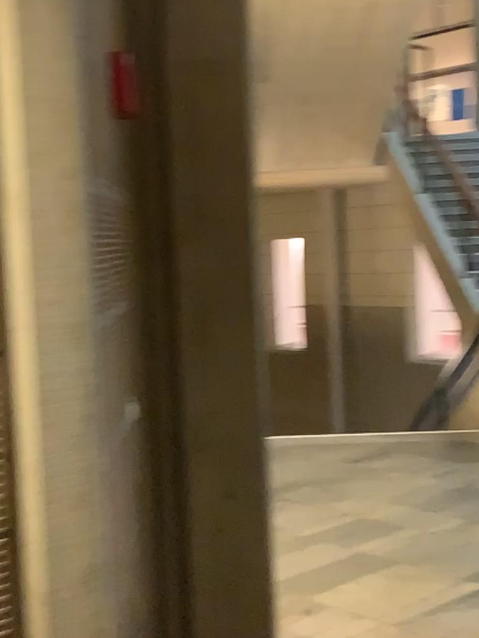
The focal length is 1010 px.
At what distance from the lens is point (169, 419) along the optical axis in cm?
260

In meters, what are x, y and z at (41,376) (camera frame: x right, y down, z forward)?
(-0.28, 0.08, 1.39)

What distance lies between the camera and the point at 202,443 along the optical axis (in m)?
2.58

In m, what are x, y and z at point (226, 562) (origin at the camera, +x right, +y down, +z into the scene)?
(-0.03, 0.62, 2.61)

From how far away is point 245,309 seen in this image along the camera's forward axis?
8.46 feet

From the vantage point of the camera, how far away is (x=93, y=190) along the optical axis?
7.23ft

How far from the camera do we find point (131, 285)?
258 cm

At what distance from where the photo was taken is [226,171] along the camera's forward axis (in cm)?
253

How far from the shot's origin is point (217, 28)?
8.18 feet

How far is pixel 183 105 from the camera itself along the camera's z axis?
2513 millimetres

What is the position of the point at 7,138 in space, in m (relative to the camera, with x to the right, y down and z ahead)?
(-0.32, -0.25, 1.36)

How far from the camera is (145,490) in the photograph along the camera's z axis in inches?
104
